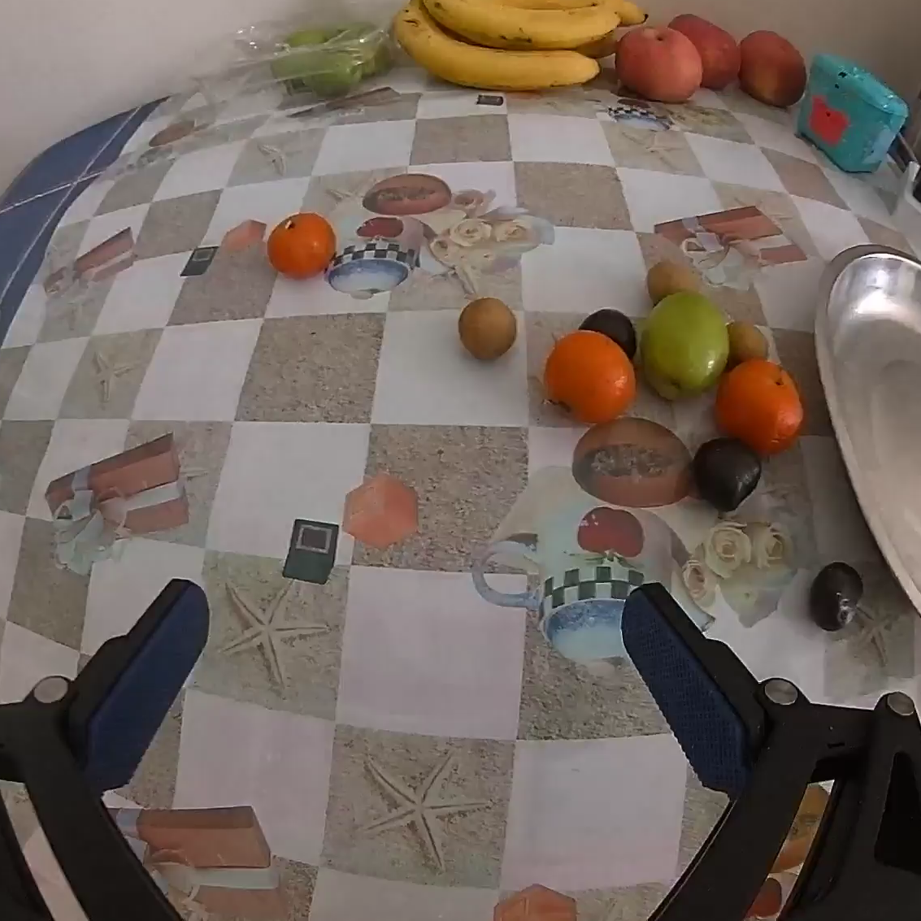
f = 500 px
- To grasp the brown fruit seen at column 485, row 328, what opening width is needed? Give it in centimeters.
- around 2.5 cm
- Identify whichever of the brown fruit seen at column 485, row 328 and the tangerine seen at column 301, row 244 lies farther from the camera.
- the tangerine
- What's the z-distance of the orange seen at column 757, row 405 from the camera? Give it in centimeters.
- around 16.0 cm
